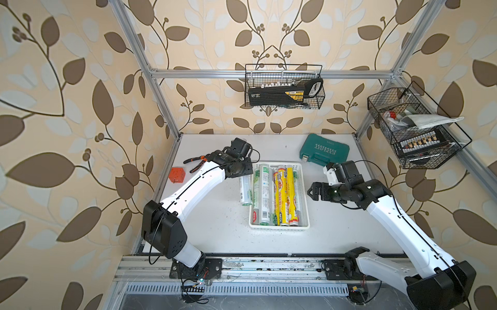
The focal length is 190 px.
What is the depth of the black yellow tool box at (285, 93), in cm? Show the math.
Actual size ~ 9.5 cm
Edges: (284, 82), (286, 104)
Size in pixels = sqrt((286 - 284)**2 + (104 - 82)**2) = 22 px
Distance from the camera = focal length * actual size / size in pixels = 190 * 9.5 / 22 = 82.0 cm
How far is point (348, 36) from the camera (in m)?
0.821
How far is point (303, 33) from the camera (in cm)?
81.2
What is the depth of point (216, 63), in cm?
91.0
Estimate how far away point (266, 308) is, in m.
0.678
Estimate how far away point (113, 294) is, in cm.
71.3
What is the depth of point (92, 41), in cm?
63.5
